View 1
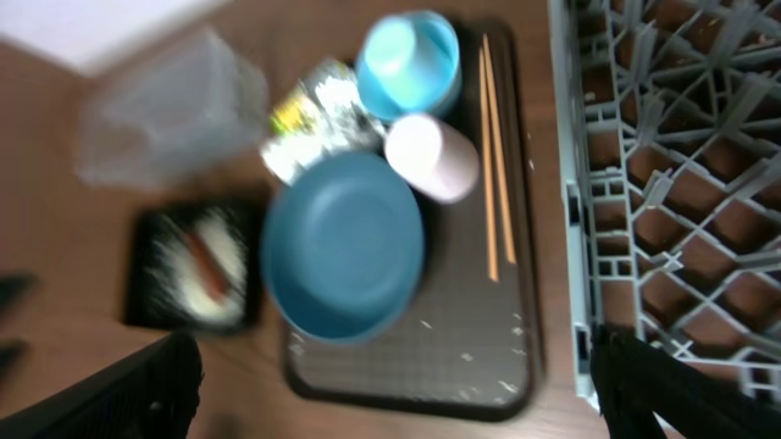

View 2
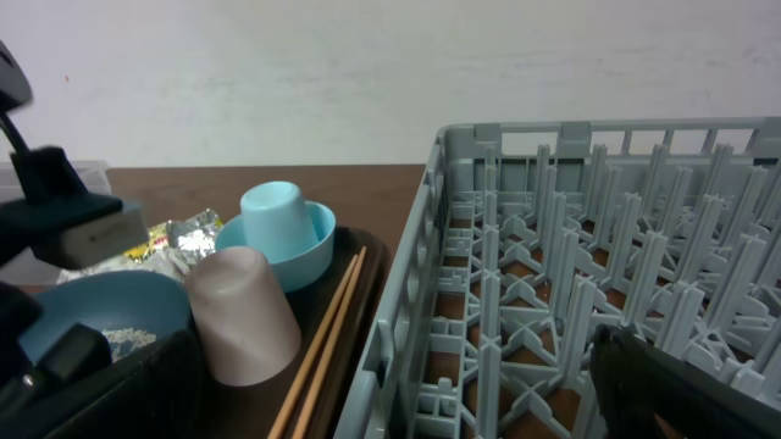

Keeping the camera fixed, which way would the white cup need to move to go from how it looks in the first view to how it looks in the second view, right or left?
left
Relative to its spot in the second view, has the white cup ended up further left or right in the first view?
right
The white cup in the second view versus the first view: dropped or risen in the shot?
dropped
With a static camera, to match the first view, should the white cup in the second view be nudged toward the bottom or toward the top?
toward the top
